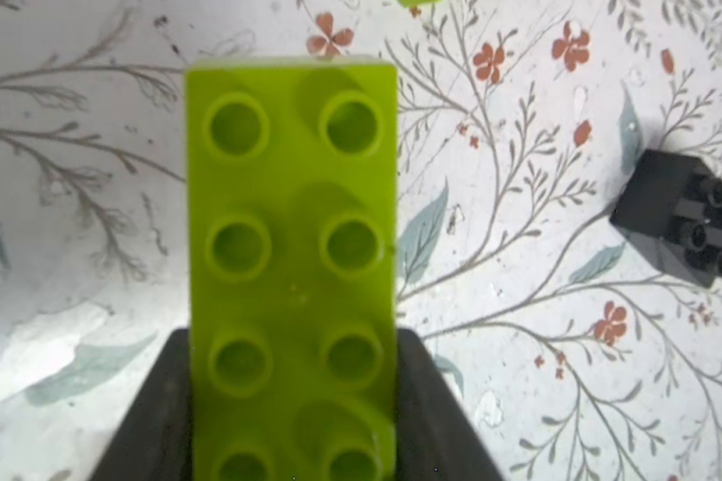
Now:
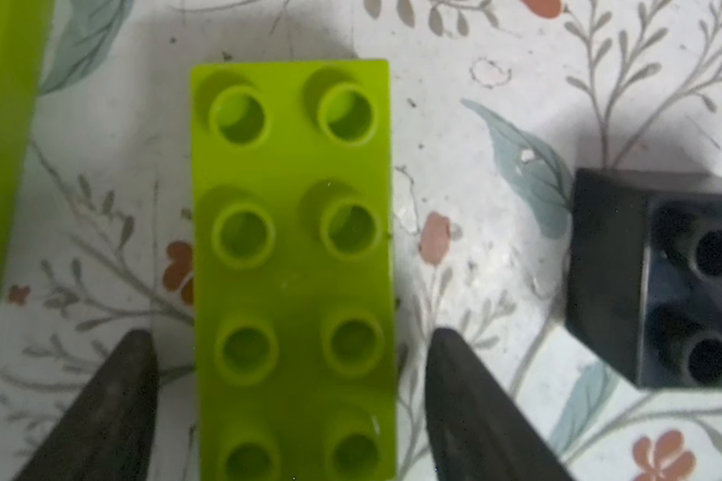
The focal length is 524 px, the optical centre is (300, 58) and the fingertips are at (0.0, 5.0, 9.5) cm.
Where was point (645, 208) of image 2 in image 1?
[690, 169]
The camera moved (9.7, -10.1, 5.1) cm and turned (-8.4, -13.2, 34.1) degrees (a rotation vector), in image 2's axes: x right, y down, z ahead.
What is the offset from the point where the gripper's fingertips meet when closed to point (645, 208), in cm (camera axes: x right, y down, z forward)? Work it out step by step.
Same point in image 1: (690, 169)
Lens distortion: small
With the camera's turn undone = (690, 169) rotated by (8.4, 13.2, -34.1) degrees = (892, -227)
Disparity in y = -227 - 208 = -435 px
Pixels from centre = -227 - 58 = -285 px
Depth = (focal length * move down - pixels from centre * move ahead) / disparity = (524 * (-10.1) - (-285) * 5.1) / (-435) = (-5292.4 - (-1453.5)) / (-435) = -3838.9 / (-435) = 8.8 cm
Right of the camera ≈ 5.9 cm
Down from the camera ≈ 2.4 cm
From the fingertips = (right, down, depth) - fingertips = (5.9, 2.4, 8.8) - (0.0, 5.0, 9.5) = (5.9, -2.6, -0.7) cm
Between the fingers? no
